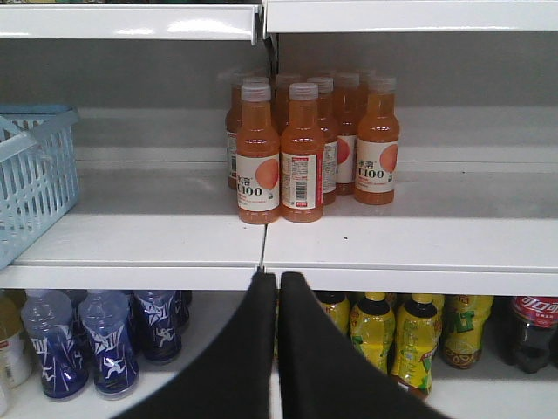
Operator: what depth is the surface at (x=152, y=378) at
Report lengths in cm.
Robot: 75 cm
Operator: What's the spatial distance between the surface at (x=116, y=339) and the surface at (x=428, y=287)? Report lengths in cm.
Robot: 48 cm
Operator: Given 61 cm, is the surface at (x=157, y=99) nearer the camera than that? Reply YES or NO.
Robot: NO
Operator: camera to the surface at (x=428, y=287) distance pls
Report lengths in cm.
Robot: 54 cm
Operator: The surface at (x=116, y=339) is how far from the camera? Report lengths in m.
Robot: 0.68 m
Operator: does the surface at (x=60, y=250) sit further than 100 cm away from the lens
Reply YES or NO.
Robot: NO
